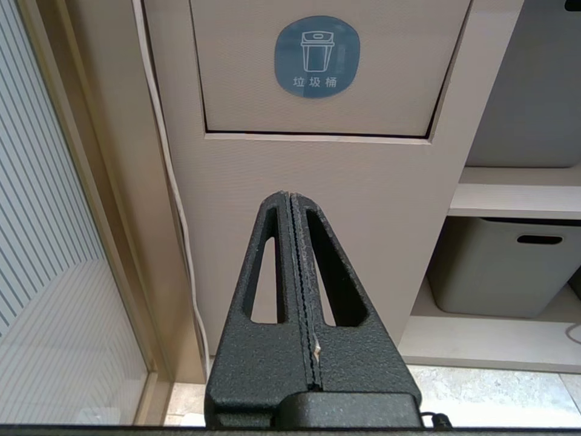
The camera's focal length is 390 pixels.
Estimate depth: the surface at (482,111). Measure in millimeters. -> Roughly 512 millimeters.
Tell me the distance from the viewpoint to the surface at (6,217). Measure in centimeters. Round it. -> 33 centimeters from the camera.
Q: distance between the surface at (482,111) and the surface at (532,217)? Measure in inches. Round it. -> Roughly 9 inches.
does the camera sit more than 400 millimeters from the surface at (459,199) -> Yep
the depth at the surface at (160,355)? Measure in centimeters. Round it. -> 77 centimeters from the camera.
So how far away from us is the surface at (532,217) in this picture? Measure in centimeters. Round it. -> Close to 64 centimeters.
